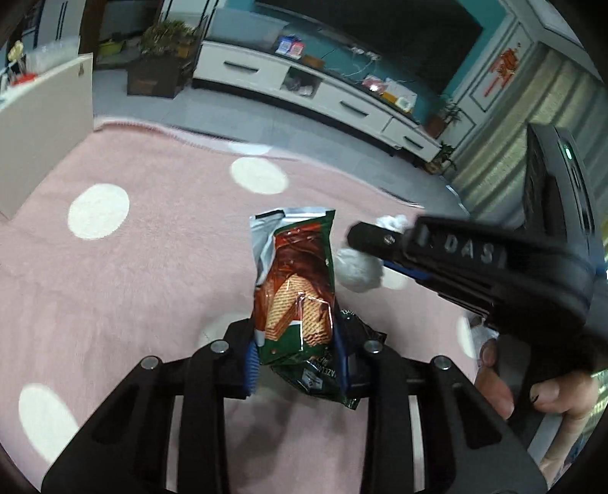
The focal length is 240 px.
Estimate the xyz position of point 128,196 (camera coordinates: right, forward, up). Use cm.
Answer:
(-17.1, 17.9, 5.0)

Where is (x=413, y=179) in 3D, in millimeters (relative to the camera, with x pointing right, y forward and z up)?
(917, 1748, 555)

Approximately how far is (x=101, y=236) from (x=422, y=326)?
34.8 centimetres

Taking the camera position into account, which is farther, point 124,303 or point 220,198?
point 220,198

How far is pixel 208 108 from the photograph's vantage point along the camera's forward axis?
44.87 inches

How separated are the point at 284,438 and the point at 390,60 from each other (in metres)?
2.140

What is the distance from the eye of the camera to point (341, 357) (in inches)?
2.99

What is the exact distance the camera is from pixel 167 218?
0.188m

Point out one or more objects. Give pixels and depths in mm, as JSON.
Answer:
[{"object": "wafer wrapper", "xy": [294, 289], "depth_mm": 96}]

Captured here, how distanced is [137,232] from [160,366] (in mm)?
152

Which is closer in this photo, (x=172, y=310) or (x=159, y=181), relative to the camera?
(x=172, y=310)

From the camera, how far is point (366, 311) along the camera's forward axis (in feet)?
0.736

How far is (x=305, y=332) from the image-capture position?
0.092m

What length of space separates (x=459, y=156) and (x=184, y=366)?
9.515 ft

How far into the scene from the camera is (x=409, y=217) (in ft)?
1.230

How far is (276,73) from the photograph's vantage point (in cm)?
122.4

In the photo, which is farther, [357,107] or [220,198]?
[357,107]

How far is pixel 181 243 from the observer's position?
0.594 ft
